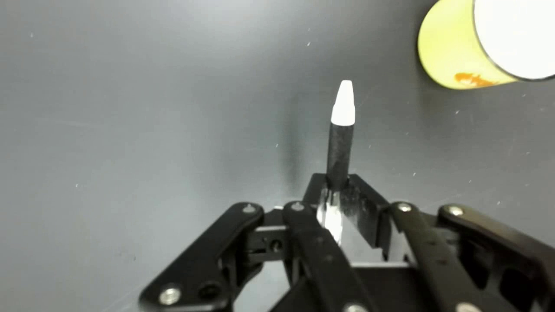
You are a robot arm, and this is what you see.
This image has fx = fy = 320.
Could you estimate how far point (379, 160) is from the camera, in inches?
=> 12.0 in
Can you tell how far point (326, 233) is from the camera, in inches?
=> 4.0 in
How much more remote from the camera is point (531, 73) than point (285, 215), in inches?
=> 3.9 in
